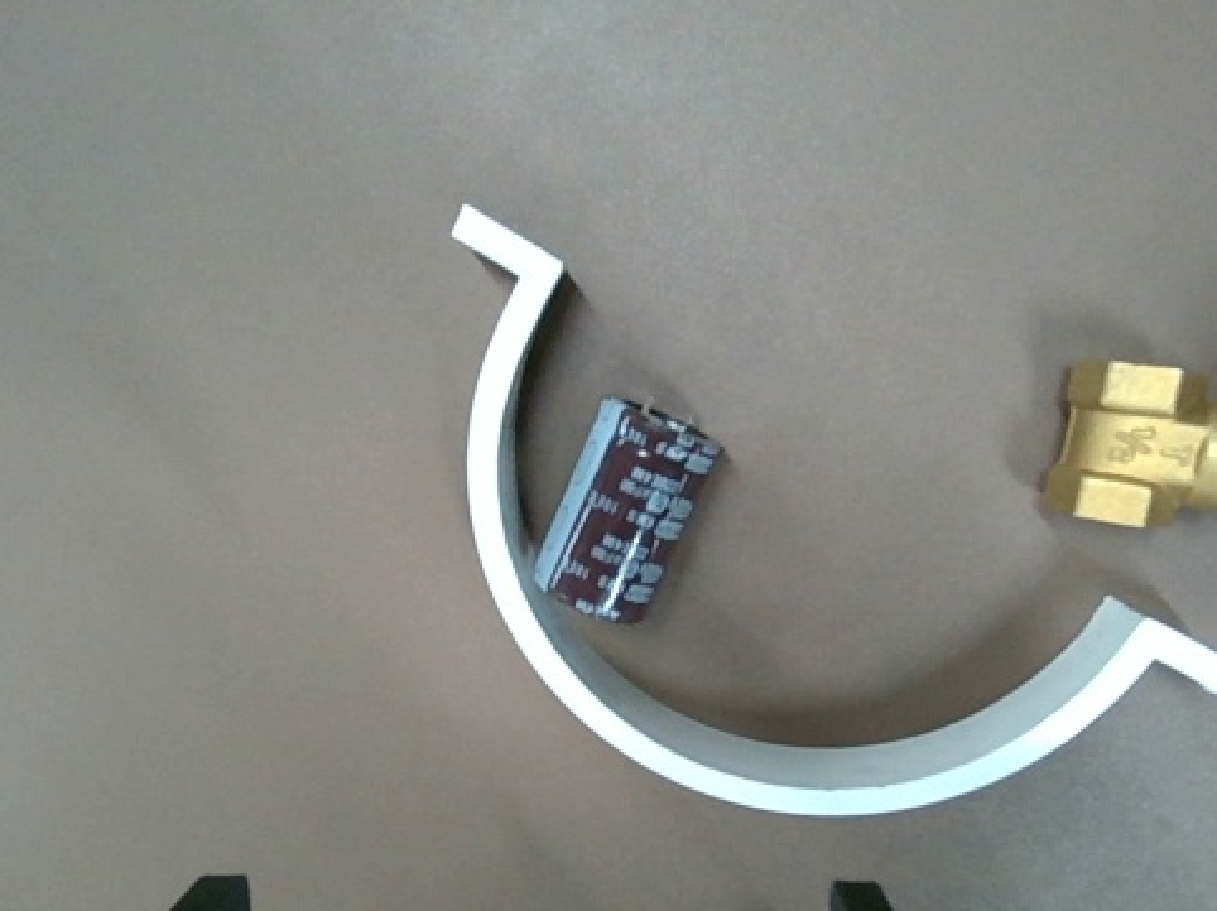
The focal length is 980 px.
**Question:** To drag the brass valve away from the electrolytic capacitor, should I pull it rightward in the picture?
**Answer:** yes

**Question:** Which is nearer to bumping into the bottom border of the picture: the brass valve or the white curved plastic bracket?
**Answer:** the white curved plastic bracket

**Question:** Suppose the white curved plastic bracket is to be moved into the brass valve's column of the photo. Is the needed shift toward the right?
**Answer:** yes

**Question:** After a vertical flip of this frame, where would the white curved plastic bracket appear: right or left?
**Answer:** right

